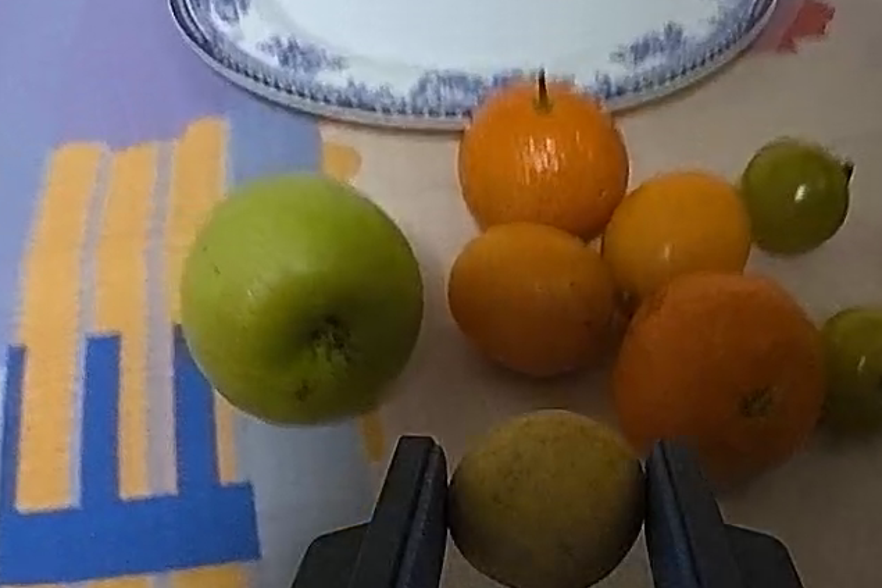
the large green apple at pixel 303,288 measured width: 0.047 m
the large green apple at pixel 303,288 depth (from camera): 0.148 m
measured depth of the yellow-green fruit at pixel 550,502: 0.107 m
